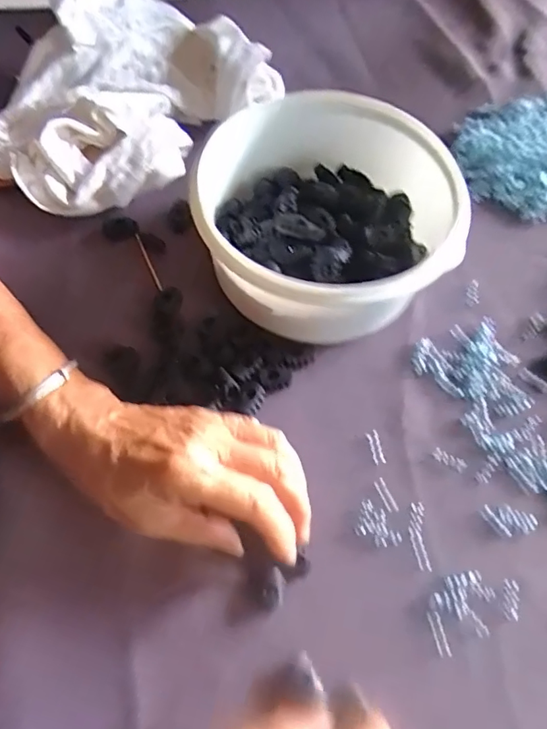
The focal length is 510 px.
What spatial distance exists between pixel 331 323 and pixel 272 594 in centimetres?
15.9

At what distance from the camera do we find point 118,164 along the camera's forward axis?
376 mm

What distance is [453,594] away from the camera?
283 mm

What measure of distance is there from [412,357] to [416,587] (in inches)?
5.65

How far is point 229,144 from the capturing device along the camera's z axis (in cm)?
34.0

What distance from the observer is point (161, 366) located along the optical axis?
33.1 cm

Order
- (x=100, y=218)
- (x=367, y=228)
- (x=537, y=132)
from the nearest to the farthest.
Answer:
(x=367, y=228)
(x=100, y=218)
(x=537, y=132)

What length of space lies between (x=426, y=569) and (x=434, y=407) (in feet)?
0.335

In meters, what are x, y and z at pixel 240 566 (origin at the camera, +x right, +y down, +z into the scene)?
(-0.019, 0.112, 0.279)

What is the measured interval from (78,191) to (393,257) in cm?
23.0

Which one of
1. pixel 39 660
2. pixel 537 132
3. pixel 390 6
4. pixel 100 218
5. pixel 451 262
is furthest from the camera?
pixel 390 6

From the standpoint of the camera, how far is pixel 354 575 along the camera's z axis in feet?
0.937

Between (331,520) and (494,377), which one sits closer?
(331,520)

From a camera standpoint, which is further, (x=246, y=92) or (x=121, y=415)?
(x=246, y=92)

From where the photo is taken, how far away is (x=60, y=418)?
0.871 ft

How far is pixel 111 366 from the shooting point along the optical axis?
1.095 ft

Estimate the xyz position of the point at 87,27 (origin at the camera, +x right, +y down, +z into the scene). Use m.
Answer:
(-0.146, -0.263, 0.406)

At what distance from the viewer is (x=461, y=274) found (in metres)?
0.392

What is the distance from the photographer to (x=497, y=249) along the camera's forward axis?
0.401 m

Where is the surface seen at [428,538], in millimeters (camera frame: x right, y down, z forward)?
(89, 101, 296)

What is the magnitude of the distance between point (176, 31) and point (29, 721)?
1.617 feet

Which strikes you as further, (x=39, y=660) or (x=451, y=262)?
(x=451, y=262)

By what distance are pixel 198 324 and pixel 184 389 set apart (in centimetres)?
4.9
